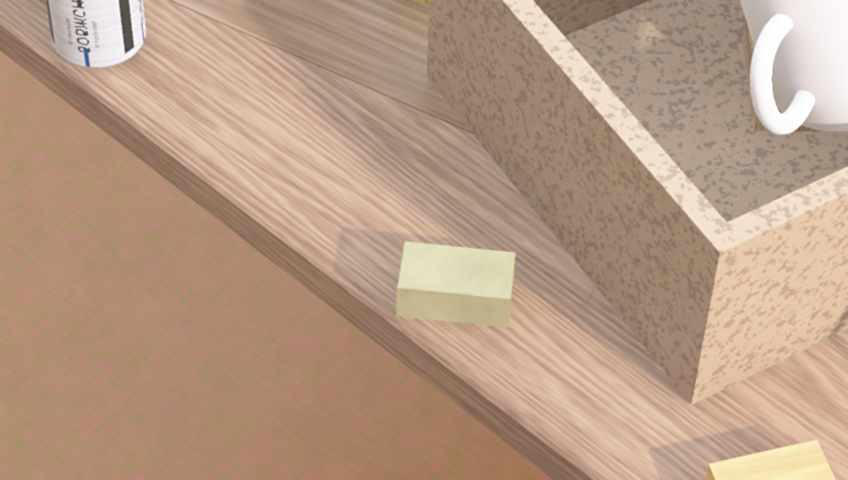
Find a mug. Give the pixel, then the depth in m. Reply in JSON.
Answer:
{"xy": [799, 63], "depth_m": 1.100}

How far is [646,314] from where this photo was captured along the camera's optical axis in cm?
113.9

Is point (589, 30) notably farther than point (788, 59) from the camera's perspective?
Yes

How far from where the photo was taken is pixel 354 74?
4.184ft

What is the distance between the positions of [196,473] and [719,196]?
28.49 inches

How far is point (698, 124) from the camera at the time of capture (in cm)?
125.2

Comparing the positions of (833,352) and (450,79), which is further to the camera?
(450,79)

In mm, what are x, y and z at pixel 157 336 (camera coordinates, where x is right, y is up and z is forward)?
(-224, -81, 1908)

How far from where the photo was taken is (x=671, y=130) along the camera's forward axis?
4.096 ft

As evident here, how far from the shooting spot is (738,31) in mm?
1298

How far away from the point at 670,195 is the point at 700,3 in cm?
27.8

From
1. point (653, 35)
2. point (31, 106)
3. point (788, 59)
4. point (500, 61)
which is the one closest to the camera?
point (788, 59)

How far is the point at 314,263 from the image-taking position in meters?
1.190

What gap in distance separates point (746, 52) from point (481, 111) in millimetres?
163

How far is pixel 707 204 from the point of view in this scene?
106.0cm

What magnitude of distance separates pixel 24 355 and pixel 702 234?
0.966 metres

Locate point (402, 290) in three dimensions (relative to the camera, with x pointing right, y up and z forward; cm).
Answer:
(-1.1, -2.6, 115.0)

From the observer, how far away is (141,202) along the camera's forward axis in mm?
2002
